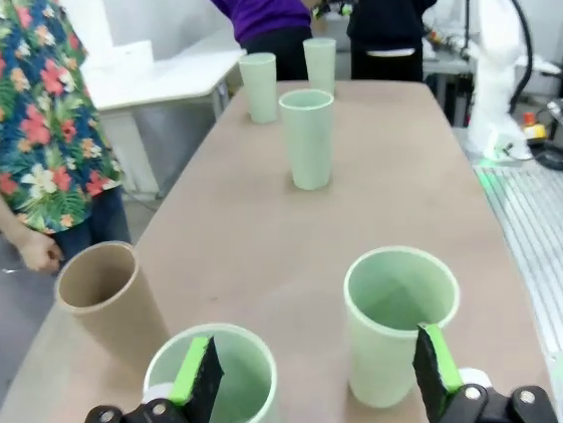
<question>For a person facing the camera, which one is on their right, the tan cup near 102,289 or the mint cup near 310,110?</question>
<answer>The tan cup</answer>
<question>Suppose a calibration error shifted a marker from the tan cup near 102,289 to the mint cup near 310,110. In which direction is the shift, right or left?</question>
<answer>Right</answer>
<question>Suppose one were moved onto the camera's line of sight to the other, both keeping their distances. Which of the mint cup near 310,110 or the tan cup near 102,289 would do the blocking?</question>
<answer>The tan cup</answer>
